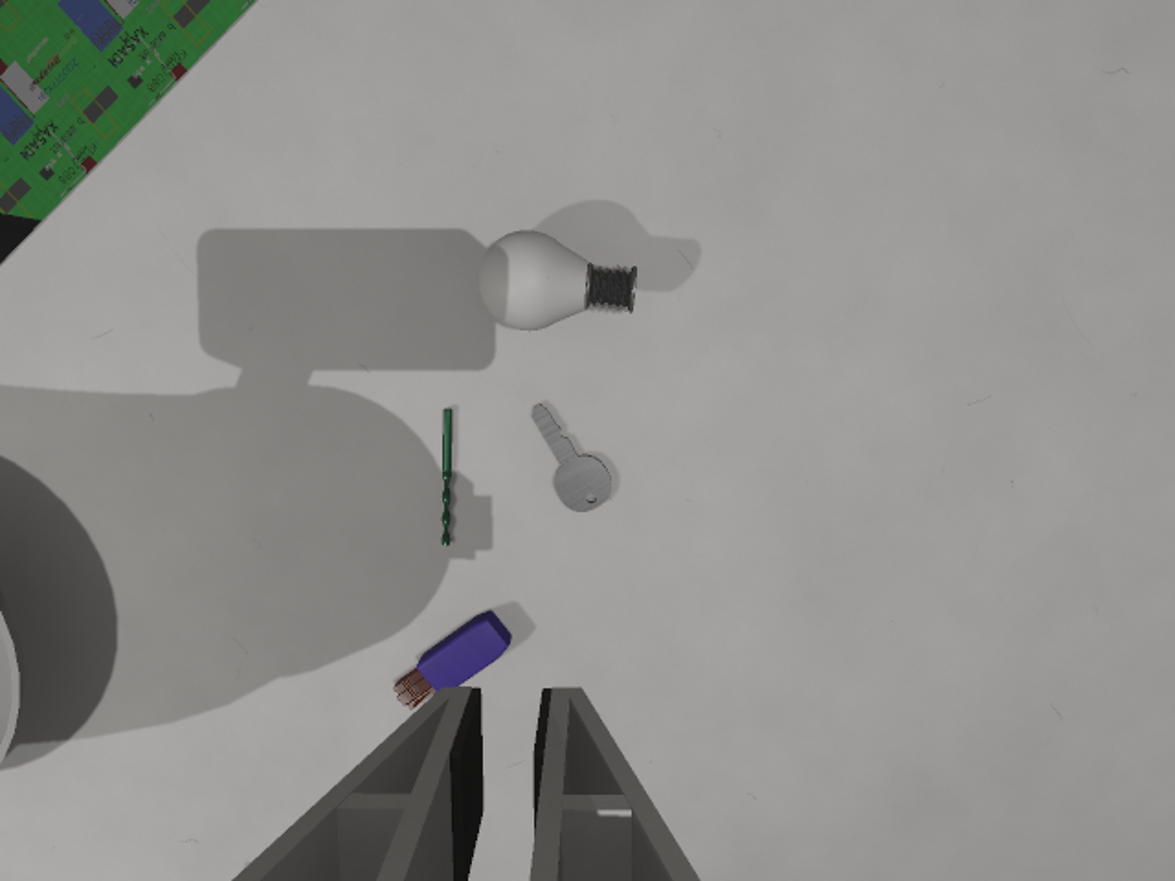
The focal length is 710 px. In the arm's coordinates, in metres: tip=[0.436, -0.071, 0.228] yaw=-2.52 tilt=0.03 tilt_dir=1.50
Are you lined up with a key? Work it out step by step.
Key: pixel (573, 467)
Spot straight below the gripper: (574, 459)
Offset right in the picture ~ 0.000 m
Offset up in the picture ~ -0.004 m
Picture right, in the arm's axes = (cos(yaw), sin(yaw)) = (cos(-2.52), sin(-2.52)) = (-0.813, -0.582)
Picture up, in the arm's axes = (-sin(yaw), cos(yaw)) = (0.582, -0.813)
Move = offset right * picture right + offset up * picture up = 0.000 * (-0.813, -0.582) + (-0.004) * (0.582, -0.813) = (-0.002, 0.003) m
Goal = tip + move = (0.436, -0.071) + (-0.002, 0.003) = (0.434, -0.068) m
Distance to move = sqrt((-0.002)**2 + 0.003**2) = 0.004 m
Lined up (within 0.02 m)? 0.004 < 0.02, so yes
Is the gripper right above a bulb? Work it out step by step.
Bulb: pixel (546, 281)
Spot straight below the gripper: (574, 459)
Offset right in the picture ~ -0.007 m
Offset up in the picture ~ 0.065 m
Picture right, in the arm's axes = (cos(yaw), sin(yaw)) = (cos(-2.52), sin(-2.52)) = (-0.813, -0.582)
Picture up, in the arm's axes = (-sin(yaw), cos(yaw)) = (0.582, -0.813)
Move = offset right * picture right + offset up * picture up = -0.007 * (-0.813, -0.582) + 0.065 * (0.582, -0.813) = (0.044, -0.049) m
Goal = tip + move = (0.436, -0.071) + (0.044, -0.049) = (0.480, -0.120) m
Distance to move = sqrt(0.044**2 + (-0.049)**2) = 0.066 m
Lined up (within 0.02 m)? 0.066 >= 0.02, so no
